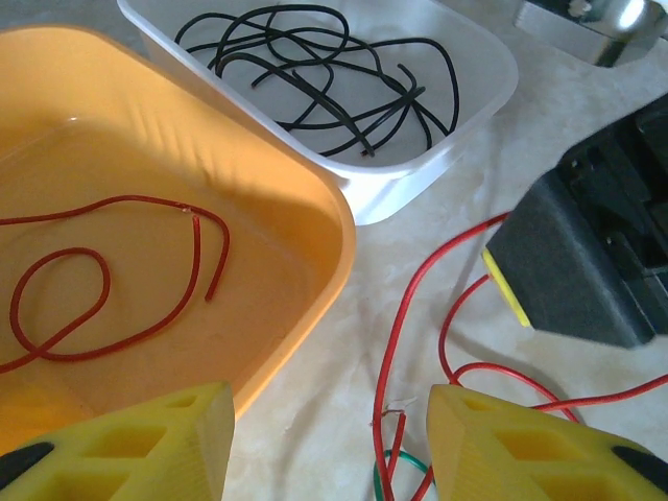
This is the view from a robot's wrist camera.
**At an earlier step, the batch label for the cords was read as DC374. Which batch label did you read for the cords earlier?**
DC374

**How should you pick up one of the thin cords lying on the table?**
Pinch one strand and lift slowly, avoiding snags.

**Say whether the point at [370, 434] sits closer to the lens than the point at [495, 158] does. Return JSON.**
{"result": true}

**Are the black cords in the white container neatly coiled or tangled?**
They lie in a loose tangle.

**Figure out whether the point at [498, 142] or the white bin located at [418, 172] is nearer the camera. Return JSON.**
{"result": "white bin located at [418, 172]"}

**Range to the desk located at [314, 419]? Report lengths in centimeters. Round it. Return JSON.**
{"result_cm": 20}

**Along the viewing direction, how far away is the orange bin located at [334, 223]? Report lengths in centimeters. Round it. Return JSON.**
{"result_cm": 18}

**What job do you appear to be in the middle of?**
It looks like wires or cords are being sorted by colour into separate containers.

